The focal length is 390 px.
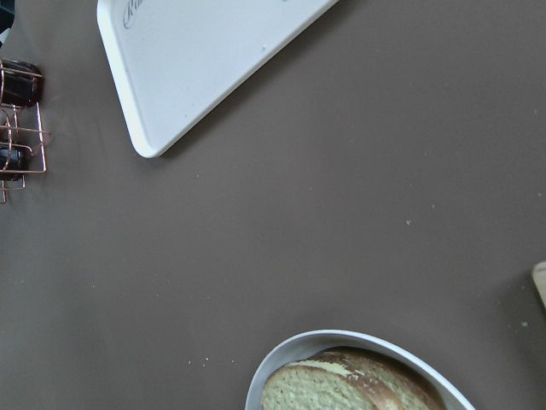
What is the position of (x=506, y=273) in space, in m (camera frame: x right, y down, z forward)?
(0.133, 0.040, 0.226)

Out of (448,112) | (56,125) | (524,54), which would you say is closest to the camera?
(524,54)

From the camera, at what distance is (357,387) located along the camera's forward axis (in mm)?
239

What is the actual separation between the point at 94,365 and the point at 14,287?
286 millimetres

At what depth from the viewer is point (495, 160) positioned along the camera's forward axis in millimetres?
228

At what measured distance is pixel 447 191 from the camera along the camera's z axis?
24.5cm

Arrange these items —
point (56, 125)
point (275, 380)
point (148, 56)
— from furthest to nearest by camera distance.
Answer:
point (56, 125) → point (148, 56) → point (275, 380)

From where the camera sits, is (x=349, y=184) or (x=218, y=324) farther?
(x=218, y=324)

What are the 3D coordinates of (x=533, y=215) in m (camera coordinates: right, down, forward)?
(0.143, 0.007, 0.217)

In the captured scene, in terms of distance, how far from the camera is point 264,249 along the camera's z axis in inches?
13.30

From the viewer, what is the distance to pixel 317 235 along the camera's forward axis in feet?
0.997

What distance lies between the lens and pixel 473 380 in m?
0.238

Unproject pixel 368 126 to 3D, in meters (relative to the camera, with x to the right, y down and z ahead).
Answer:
(0.066, -0.054, 0.276)

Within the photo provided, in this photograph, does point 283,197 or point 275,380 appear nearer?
point 275,380

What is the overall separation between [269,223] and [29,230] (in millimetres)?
502

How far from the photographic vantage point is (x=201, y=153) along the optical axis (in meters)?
0.381

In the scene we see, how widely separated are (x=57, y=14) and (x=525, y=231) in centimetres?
62.7

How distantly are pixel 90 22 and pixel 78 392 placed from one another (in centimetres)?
50.4

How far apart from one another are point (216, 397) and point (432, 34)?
359 mm

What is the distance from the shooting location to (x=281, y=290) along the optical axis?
32.8cm

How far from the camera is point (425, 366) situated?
0.758 ft

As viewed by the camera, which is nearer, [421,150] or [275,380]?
[421,150]

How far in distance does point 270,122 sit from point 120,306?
306 mm
